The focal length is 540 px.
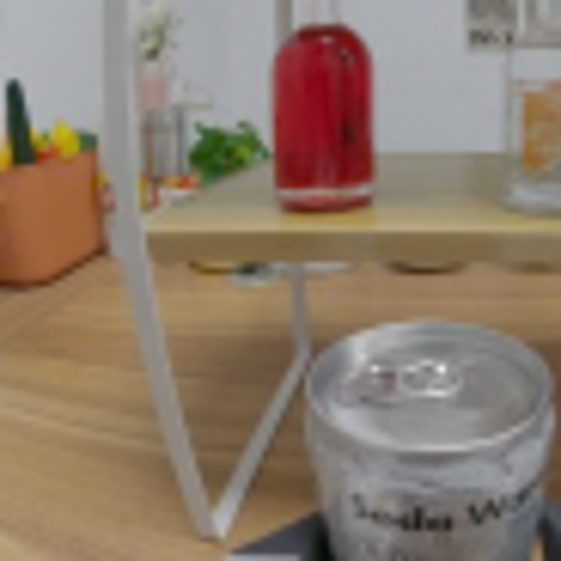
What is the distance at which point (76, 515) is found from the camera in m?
0.268

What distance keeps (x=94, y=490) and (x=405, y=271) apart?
414 millimetres

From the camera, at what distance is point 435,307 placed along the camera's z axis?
0.485 m

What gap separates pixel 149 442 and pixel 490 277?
1.281 feet

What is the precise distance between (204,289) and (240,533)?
0.361 m

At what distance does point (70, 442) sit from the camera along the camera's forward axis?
33.6cm

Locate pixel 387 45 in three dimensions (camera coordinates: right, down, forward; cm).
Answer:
(35.5, -86.1, 179.4)

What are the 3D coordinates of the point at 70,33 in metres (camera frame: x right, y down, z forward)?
(-0.542, -0.561, 1.106)

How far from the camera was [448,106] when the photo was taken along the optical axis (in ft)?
5.907

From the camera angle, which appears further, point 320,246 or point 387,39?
point 387,39

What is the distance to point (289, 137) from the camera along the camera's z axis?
18.6 centimetres

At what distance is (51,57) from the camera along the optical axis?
1065 mm

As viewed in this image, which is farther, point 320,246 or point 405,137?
point 405,137

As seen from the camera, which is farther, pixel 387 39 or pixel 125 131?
pixel 387 39

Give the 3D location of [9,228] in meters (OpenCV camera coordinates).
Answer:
(-0.348, -0.057, 0.603)

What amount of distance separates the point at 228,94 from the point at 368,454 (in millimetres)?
2101

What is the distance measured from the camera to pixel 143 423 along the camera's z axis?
0.355 m

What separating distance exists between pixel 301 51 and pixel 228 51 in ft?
6.544

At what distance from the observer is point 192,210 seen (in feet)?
0.712

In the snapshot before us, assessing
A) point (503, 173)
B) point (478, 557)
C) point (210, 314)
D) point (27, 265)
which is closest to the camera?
point (478, 557)

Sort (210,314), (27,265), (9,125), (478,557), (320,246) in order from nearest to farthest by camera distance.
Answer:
(478,557) < (320,246) < (210,314) < (9,125) < (27,265)

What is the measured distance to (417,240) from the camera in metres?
0.161

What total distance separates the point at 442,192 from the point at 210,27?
1857 millimetres
